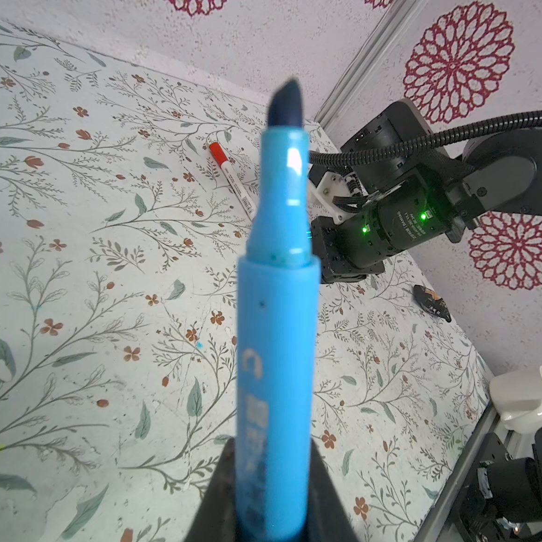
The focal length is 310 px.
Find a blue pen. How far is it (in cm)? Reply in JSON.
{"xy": [278, 268], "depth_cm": 5.2}
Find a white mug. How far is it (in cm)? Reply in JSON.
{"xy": [529, 395], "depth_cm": 50.9}
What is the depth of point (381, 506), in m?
0.324
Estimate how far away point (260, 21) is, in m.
0.596
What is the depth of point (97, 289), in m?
0.280
